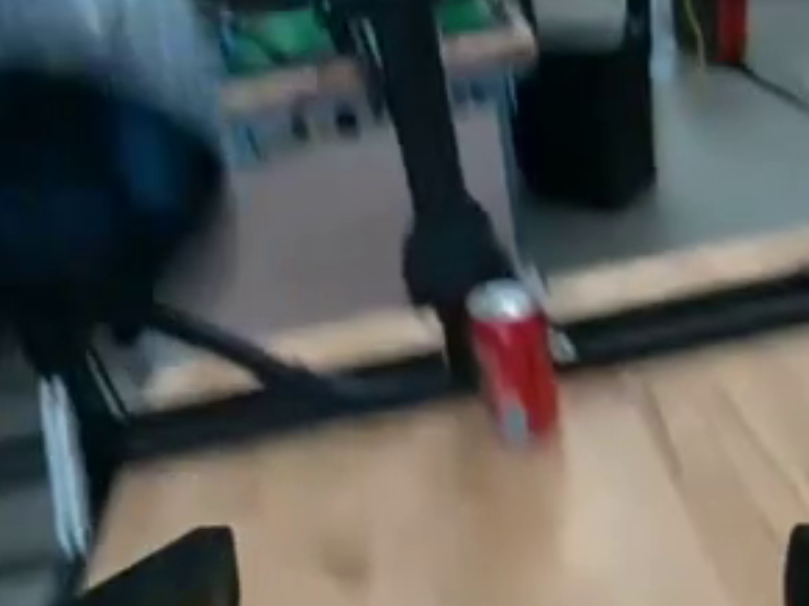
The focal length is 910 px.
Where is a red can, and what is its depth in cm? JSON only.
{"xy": [512, 351], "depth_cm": 72.8}
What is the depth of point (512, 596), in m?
0.625
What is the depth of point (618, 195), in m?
2.883
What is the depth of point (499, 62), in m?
1.747
